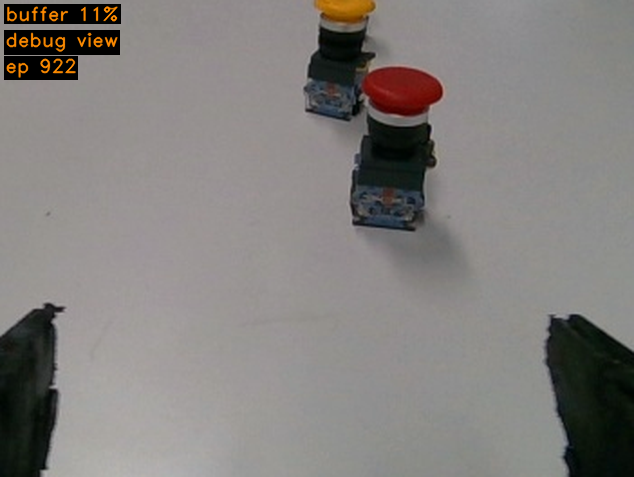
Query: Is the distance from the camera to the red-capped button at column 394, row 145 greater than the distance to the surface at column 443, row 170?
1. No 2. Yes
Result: 1
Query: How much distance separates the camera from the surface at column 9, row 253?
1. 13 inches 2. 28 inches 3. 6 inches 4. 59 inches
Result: 1
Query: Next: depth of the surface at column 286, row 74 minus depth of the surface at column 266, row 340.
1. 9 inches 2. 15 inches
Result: 1
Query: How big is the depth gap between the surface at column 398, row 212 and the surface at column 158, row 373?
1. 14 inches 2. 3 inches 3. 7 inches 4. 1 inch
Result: 2
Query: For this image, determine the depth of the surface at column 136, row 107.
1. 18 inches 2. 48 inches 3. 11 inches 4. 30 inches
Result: 1
